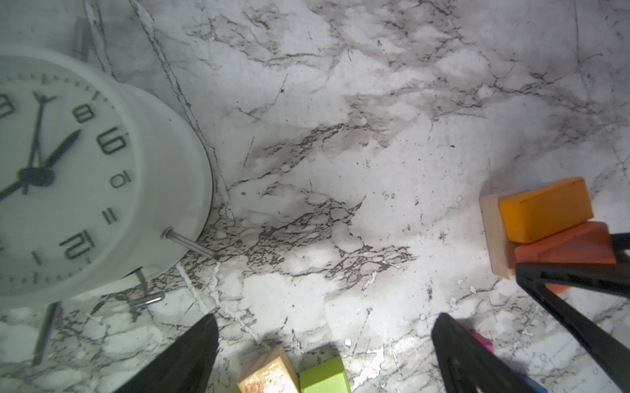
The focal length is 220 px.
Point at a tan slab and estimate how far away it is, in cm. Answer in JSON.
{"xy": [494, 234], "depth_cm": 16.7}
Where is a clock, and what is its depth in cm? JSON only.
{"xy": [86, 177], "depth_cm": 10.0}
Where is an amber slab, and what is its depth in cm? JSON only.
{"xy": [545, 210], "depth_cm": 14.9}
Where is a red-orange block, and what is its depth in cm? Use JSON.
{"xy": [561, 249], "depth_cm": 14.3}
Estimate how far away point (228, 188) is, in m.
0.149
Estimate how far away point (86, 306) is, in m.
0.136
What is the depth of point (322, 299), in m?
0.156
